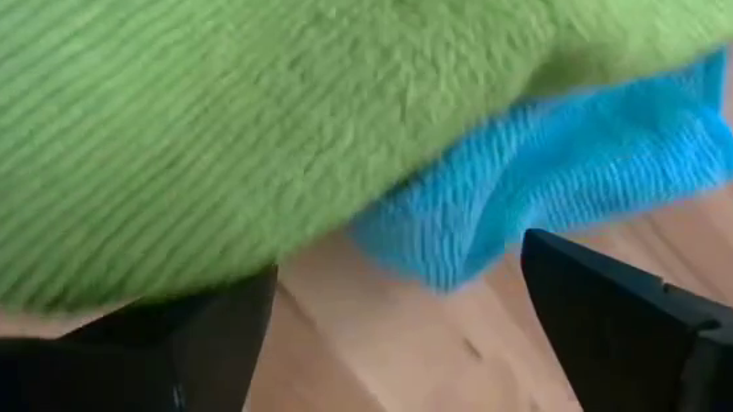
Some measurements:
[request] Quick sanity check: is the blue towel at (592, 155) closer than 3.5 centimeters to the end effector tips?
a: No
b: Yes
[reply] a
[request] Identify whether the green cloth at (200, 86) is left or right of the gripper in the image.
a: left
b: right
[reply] a
